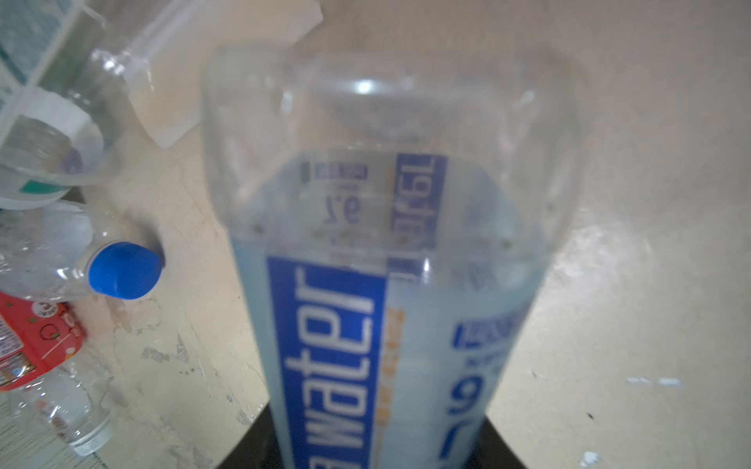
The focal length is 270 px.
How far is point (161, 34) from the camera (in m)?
0.129
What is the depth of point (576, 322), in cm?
10.7
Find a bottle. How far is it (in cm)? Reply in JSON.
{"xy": [66, 255], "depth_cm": 15.9}
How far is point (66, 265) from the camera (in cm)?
15.7
